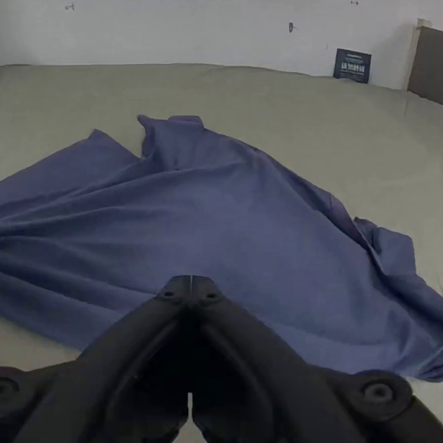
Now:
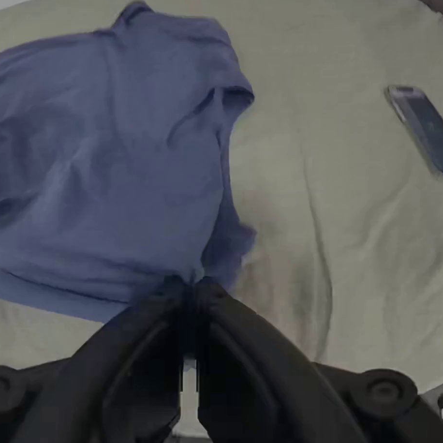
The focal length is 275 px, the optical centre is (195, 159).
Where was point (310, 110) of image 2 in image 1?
[429, 235]
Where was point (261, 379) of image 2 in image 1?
on the gripper
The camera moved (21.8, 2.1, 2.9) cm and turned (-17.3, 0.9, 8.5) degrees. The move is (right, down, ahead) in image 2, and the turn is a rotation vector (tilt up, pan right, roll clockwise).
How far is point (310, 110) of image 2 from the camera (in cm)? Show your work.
Match in image 1: (429, 235)
Lens distortion: too large to triangulate
Estimated depth ≈ 28.9 cm
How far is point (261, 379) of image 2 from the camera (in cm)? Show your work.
Match in image 1: it moves with the camera, so can't triangulate
Estimated depth ≈ 5.0 cm
